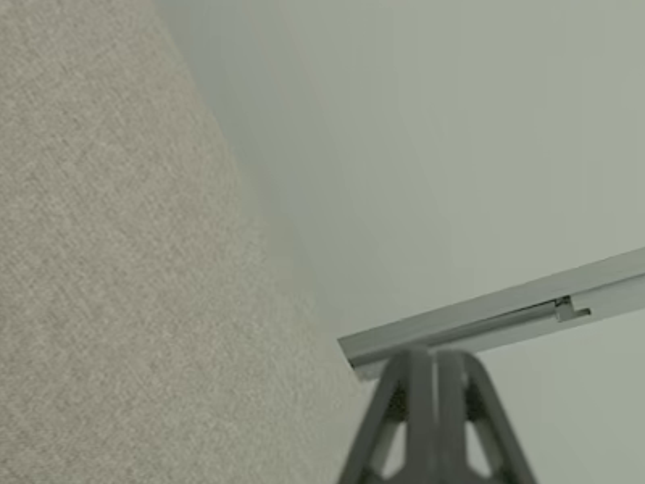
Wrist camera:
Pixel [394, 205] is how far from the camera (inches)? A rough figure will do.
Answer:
30 in
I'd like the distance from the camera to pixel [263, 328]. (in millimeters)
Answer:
380 mm
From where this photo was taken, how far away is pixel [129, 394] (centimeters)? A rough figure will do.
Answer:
27 cm
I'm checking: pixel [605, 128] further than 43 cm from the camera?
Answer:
yes
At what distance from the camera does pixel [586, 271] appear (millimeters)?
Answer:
751 mm
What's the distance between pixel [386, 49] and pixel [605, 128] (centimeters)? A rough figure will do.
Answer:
20 cm
